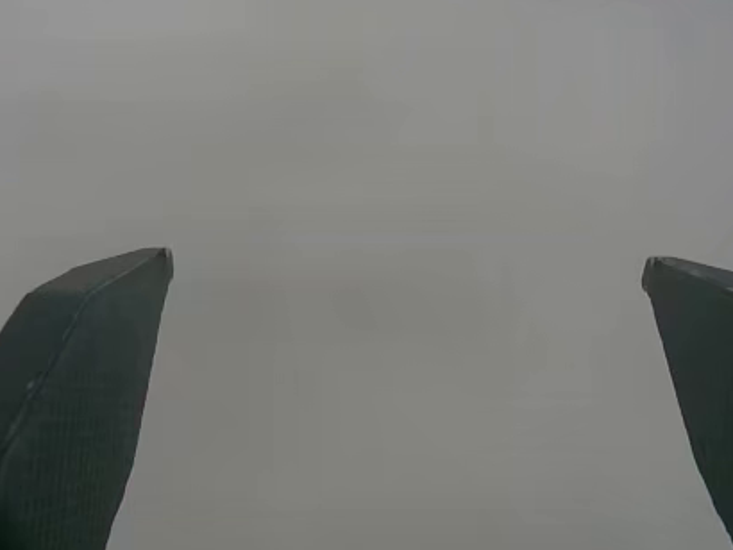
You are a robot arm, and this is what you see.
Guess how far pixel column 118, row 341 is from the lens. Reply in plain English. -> Roughly 8.0 cm.
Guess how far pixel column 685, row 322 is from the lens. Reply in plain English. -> Roughly 9.1 cm.
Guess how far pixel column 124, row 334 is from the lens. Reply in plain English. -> Roughly 8.2 cm.
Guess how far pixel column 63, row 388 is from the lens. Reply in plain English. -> Roughly 6.7 cm.
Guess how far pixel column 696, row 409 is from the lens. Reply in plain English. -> Roughly 8.7 cm.
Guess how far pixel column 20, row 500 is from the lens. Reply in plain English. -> Roughly 6.0 cm.
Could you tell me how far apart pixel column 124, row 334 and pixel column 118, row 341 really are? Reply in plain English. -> Estimated: 0.2 cm.
